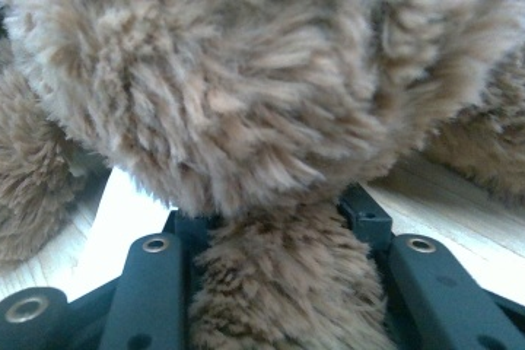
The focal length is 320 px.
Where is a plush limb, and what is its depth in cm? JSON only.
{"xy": [290, 295], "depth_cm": 6.6}
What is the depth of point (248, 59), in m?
0.06
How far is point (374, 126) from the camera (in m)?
0.06
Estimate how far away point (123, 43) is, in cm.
6.1
